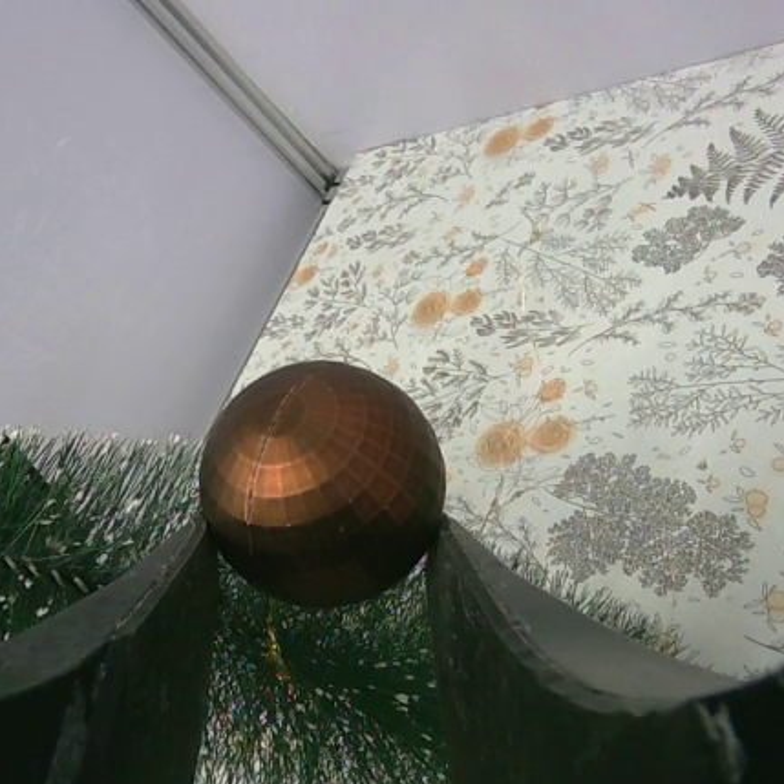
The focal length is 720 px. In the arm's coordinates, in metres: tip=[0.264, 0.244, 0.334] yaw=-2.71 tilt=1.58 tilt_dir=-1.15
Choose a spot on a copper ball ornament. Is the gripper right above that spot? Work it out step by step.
Copper ball ornament: at (322, 479)
Where the gripper would land: (318, 539)
Gap right in the image: about 0.020 m
Gap up in the image: about -0.007 m (measured in the arm's xy plane; from this camera angle, the point appears above the landing spot)
Image right, in the arm's axes = (cos(yaw), sin(yaw)) = (cos(-2.71), sin(-2.71)) = (-0.908, -0.418)
Image up, in the arm's axes = (-sin(yaw), cos(yaw)) = (0.418, -0.908)
Move = gap right * image right + gap up * image up = 0.020 * (-0.908, -0.418) + (-0.007) * (0.418, -0.908) = (-0.021, -0.002) m
New position = tip + move = (0.264, 0.244) + (-0.021, -0.002) = (0.243, 0.242) m
Distance to move = sqrt((-0.021)^2 + (-0.002)^2) = 0.021 m
Lined up (within 0.02 m)? 0.021 >= 0.02, so no
